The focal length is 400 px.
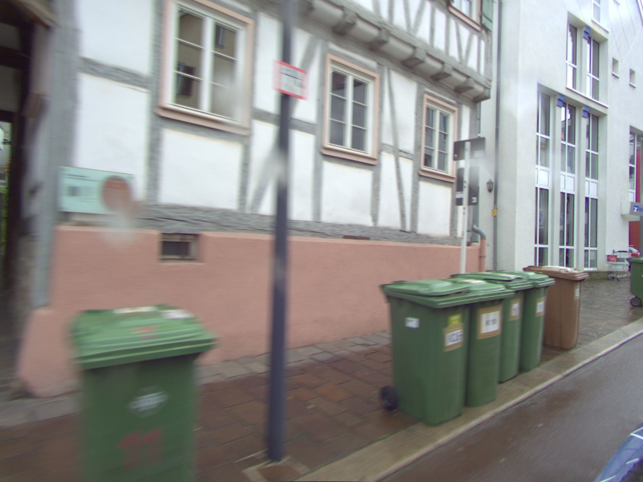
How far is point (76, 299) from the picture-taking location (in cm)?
363

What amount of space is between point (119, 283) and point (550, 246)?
13.7 metres

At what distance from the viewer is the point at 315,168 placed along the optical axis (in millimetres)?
5454

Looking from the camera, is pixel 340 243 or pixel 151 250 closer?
pixel 151 250

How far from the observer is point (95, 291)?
12.3ft

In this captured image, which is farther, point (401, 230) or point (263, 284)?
point (401, 230)

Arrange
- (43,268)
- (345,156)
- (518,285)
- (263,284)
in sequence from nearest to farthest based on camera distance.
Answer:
1. (43,268)
2. (518,285)
3. (263,284)
4. (345,156)

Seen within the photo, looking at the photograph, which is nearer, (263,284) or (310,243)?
(263,284)

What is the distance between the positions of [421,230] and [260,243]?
130 inches

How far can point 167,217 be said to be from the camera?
167 inches

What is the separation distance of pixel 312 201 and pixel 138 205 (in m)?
2.25

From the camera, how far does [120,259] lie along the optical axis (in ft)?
12.7

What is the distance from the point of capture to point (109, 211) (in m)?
3.87

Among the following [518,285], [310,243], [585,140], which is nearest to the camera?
[518,285]

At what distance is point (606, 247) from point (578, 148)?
3.92 metres

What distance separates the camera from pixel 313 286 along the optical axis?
533cm

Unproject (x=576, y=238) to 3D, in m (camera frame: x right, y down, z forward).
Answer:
(9.19, -0.09, 14.38)

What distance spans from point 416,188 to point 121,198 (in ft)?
15.2

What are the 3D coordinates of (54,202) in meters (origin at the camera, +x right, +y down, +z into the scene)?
(-2.44, -0.34, 3.65)

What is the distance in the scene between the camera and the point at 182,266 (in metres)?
4.23

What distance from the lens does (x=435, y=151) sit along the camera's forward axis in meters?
7.16

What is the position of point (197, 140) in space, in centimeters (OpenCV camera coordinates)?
(-139, -108, 446)

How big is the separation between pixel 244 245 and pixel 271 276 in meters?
0.52
